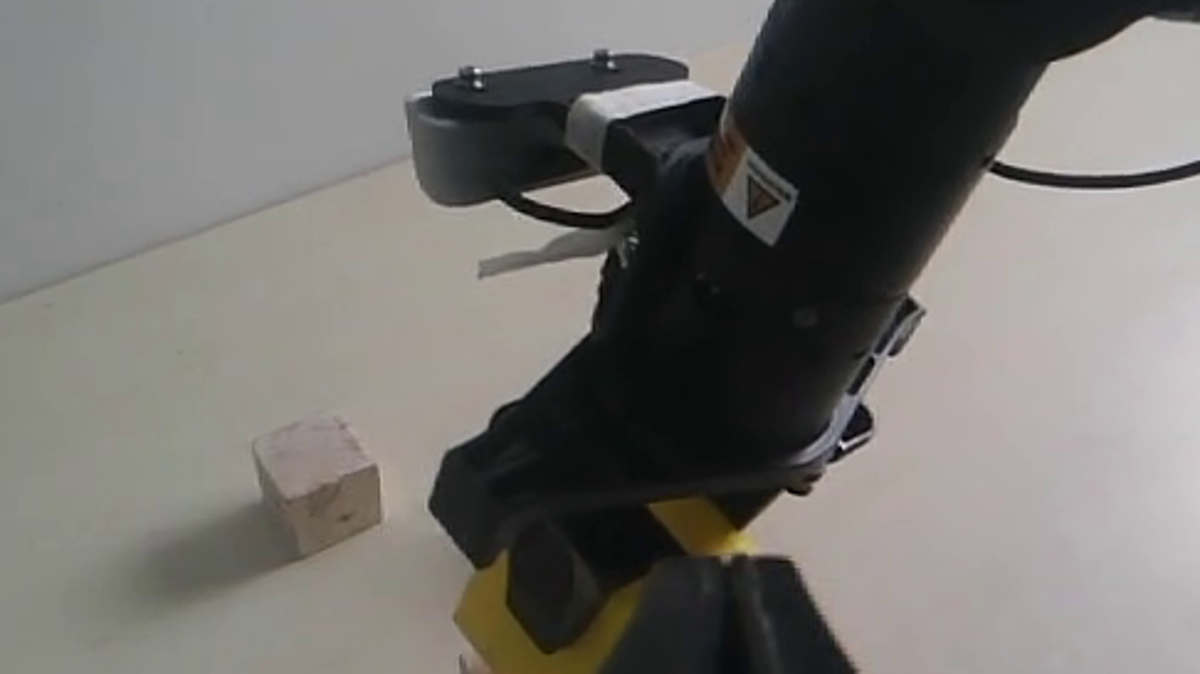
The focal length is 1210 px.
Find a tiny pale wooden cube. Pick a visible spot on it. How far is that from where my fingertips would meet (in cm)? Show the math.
Where the fingertips would meet: pixel (740, 646), depth ≈ 12.0 cm
Tiny pale wooden cube: pixel (319, 477), depth ≈ 50.7 cm
Ahead = object depth - fingertip depth = 50.7 - 12.0 = 38.7 cm
Right of the fingertips ≈ -16.9 cm
Down from the fingertips ≈ 3.3 cm
Distance = √(ahead² + right² + down²) = √(38.7² + (-16.9)² + 3.3²) = 42.4 cm
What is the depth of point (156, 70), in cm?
60.0
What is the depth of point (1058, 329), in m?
0.69
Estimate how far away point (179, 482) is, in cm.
54.9
